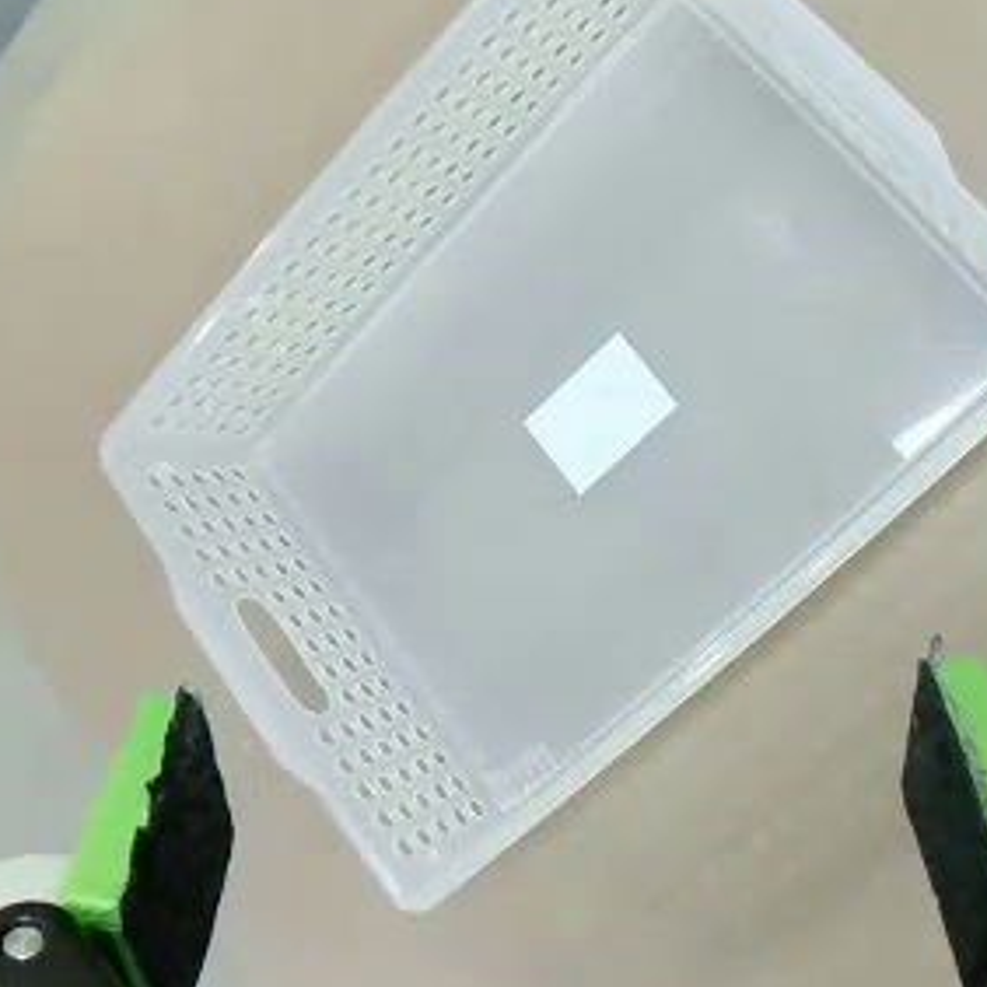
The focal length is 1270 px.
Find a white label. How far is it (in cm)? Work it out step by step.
Location: (610, 404)
Edges: (550, 459), (648, 369)
Span in pixels = sqrt((648 - 550)**2 + (459 - 369)**2) = 133 px
Real span ~ 5.0 cm
Depth = focal length * real span / span in pixels = 1270 * 5.0 / 133 = 47.7 cm
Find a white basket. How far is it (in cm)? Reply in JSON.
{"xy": [642, 306], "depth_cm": 45.6}
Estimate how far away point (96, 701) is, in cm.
56.2
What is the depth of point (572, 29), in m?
0.444
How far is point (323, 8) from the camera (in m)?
0.523
